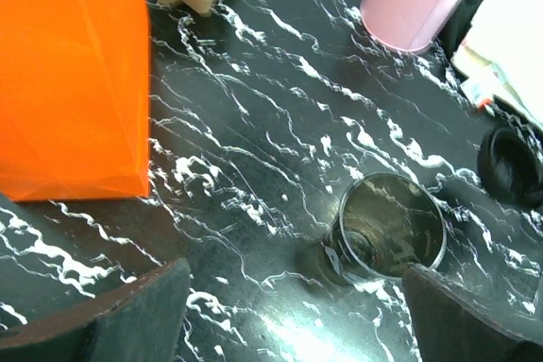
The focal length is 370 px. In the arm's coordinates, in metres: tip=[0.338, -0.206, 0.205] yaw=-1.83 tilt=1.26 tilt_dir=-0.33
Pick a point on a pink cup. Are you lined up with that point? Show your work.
Pink cup: at (403, 22)
Spot straight below the gripper: (254, 326)
Offset right in the image ~ 0.153 m
Offset up in the image ~ 0.354 m
Image right, in the arm's axes = (cos(yaw), sin(yaw)) = (cos(-1.83), sin(-1.83)) = (-0.256, -0.967)
Image up, in the arm's axes = (-sin(yaw), cos(yaw)) = (0.967, -0.256)
Move = offset right * image right + offset up * image up = 0.153 * (-0.256, -0.967) + 0.354 * (0.967, -0.256) = (0.303, -0.239) m
Target = tip + move = (0.338, -0.206) + (0.303, -0.239) = (0.641, -0.445) m
Length of the move = sqrt(0.303**2 + (-0.239)**2) = 0.386 m
Lined up (within 0.02 m)? 0.386 >= 0.02, so no
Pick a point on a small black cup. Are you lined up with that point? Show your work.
Small black cup: at (389, 225)
Spot straight below the gripper: (254, 326)
Offset right in the image ~ 0.115 m
Offset up in the image ~ 0.089 m
Image right, in the arm's axes = (cos(yaw), sin(yaw)) = (cos(-1.83), sin(-1.83)) = (-0.256, -0.967)
Image up, in the arm's axes = (-sin(yaw), cos(yaw)) = (0.967, -0.256)
Move = offset right * image right + offset up * image up = 0.115 * (-0.256, -0.967) + 0.089 * (0.967, -0.256) = (0.057, -0.134) m
Target = tip + move = (0.338, -0.206) + (0.057, -0.134) = (0.395, -0.340) m
Length of the move = sqrt(0.057**2 + (-0.134)**2) = 0.146 m
Lined up (within 0.02 m)? 0.146 >= 0.02, so no
